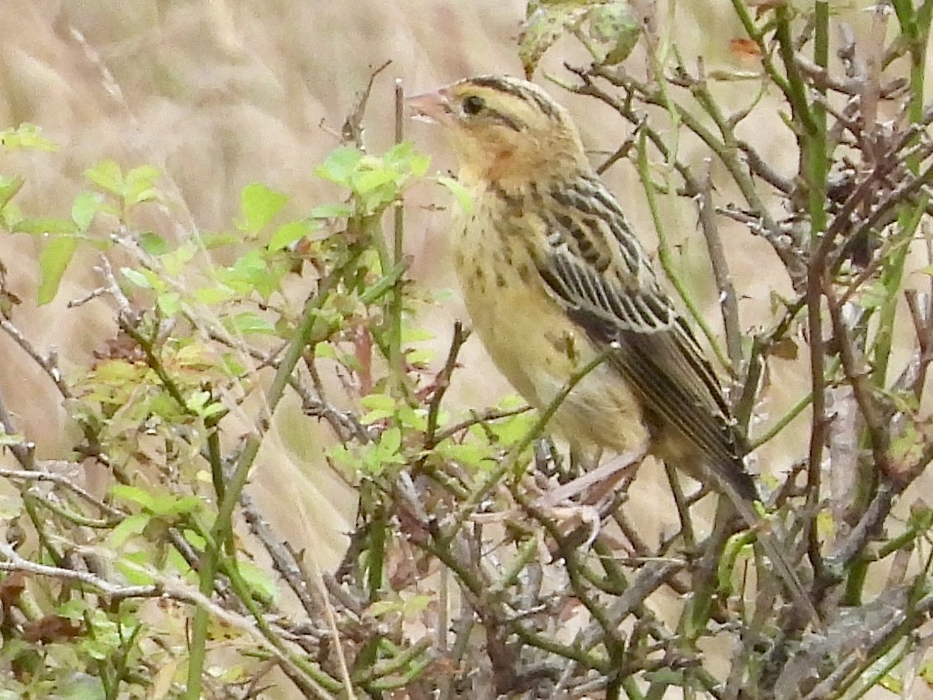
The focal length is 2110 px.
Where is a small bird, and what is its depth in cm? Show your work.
Position in the image: (577, 288)
Edge pixels: (450, 87), (741, 509)
Span in the image = sqrt((741 - 450)**2 + (509 - 87)**2) = 513 px
Actual span ~ 12.6 cm
Distance = focal length * actual span / span in the image = 2110 * 12.6 / 513 = 51.8 cm
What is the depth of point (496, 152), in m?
0.535
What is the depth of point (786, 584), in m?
0.421
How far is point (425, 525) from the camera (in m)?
0.391
